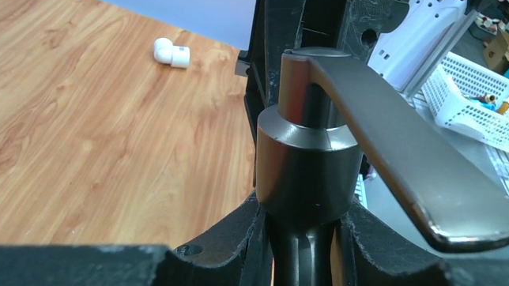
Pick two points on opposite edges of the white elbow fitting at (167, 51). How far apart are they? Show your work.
Physical size ≈ 6.2 cm
Opposite edges: (154, 47), (189, 59)
Size in pixels = √((189 - 154)² + (59 - 47)²) = 37 px
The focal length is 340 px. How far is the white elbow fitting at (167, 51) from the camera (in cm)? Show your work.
Distance = focal length × physical size / size in pixels = 340 × 6.2 / 37 = 57.0 cm
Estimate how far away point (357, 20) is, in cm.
16.4
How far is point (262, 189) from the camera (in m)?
0.103
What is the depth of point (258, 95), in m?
0.205
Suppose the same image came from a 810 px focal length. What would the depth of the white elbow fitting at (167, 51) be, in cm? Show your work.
Distance = focal length × physical size / size in pixels = 810 × 6.2 / 37 = 135.7 cm
